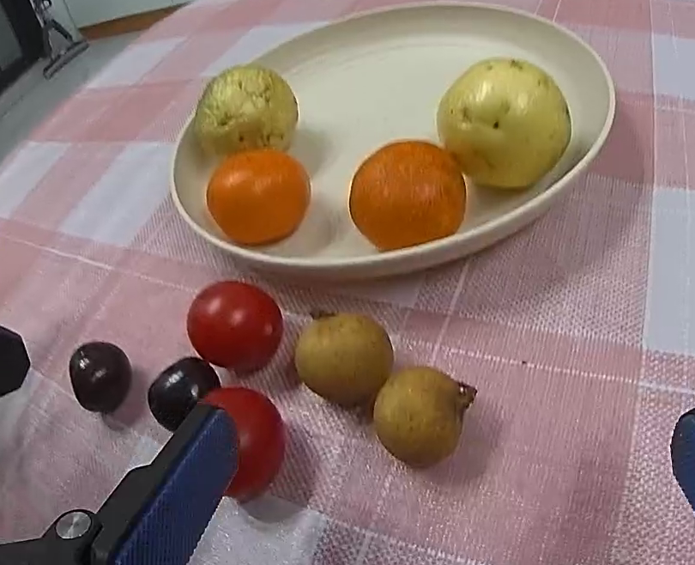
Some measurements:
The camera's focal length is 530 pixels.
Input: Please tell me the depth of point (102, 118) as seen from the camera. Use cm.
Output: Around 34.9 cm.
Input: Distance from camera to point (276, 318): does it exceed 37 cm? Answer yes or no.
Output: No.
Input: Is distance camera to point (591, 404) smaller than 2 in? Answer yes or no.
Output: No.
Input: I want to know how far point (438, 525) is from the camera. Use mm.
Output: Around 125 mm.
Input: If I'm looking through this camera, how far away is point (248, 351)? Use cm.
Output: Around 15.6 cm.
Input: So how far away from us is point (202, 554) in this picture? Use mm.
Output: Around 137 mm.
